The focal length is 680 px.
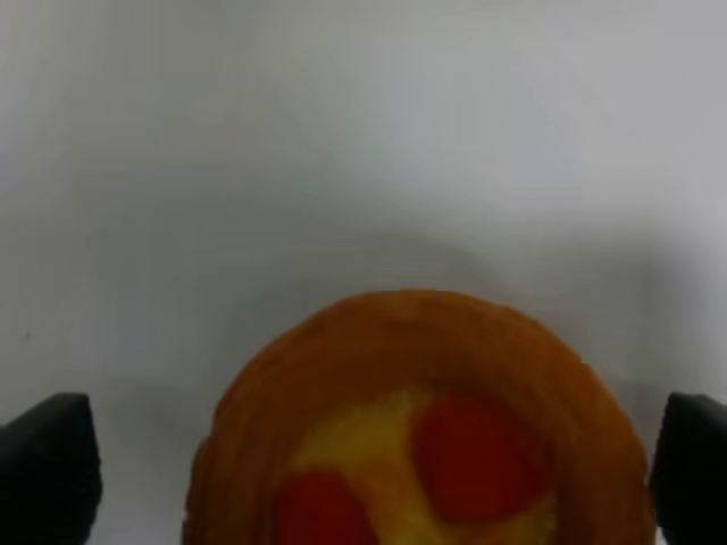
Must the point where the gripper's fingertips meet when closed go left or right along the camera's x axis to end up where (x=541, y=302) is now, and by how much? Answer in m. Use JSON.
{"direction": "right", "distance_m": 0.028}

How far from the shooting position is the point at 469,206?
0.407ft

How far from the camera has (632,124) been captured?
0.121 metres

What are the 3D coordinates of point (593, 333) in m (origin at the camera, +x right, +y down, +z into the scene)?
(0.041, 0.010, 0.122)

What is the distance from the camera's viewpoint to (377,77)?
123mm

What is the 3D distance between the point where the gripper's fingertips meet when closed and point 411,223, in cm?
4.1

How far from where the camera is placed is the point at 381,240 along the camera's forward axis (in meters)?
0.126

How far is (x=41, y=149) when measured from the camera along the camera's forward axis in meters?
0.131

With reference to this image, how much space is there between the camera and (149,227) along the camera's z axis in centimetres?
13.0

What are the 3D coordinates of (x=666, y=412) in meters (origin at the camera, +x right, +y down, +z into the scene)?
(0.053, 0.024, 0.120)

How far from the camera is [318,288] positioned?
12.6cm

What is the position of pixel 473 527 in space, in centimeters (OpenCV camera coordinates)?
(1.7, 3.8, 10.5)

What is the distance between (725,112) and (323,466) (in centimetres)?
9.1

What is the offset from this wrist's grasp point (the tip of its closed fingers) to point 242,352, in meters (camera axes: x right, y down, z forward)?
(-0.027, -0.017, 0.008)

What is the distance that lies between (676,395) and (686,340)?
0.010 meters

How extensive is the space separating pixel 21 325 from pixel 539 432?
96 mm

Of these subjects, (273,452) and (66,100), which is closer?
(273,452)

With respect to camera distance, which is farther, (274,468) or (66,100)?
(66,100)

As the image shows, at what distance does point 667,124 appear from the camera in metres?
0.121

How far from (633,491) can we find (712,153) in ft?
0.194

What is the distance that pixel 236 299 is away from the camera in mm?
128

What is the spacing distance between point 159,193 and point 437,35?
59mm

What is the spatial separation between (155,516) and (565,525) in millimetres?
74
